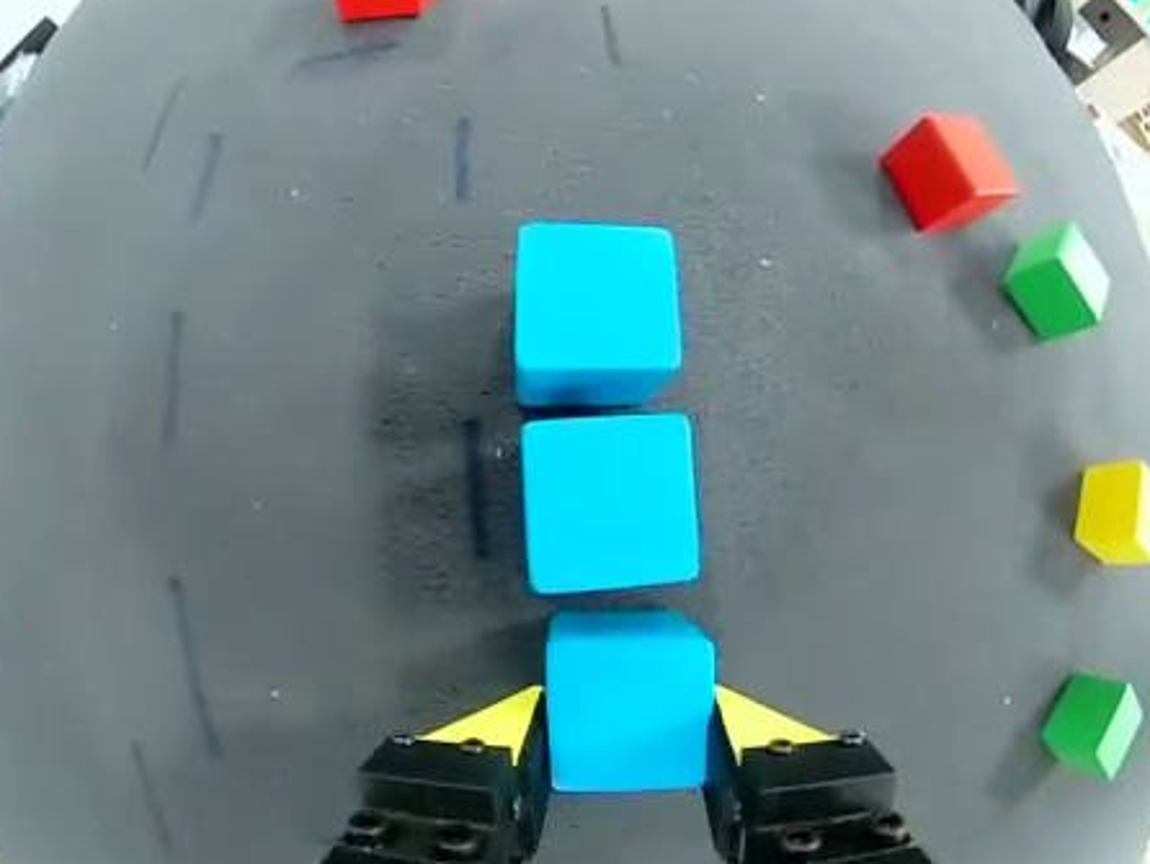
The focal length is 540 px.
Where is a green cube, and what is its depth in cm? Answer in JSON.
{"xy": [1055, 282], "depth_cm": 13.2}
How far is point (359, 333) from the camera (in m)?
0.12
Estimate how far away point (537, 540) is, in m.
0.09
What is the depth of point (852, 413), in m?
0.14
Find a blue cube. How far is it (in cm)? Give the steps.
Position in the image: (596, 297)
Edges: (516, 315), (676, 315)
Span in pixels = 676 − 516 = 160 px
Real span ≈ 2.9 cm
Distance from the camera = focal length × real span / span in pixels = 540 × 2.9 / 160 = 9.8 cm
